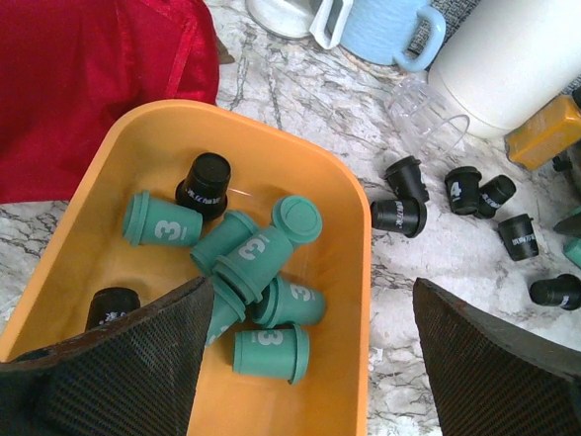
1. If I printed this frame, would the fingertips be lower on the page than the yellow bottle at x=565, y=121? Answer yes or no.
Yes.
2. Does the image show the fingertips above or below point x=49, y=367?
Above.
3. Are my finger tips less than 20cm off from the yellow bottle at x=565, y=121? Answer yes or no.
No.
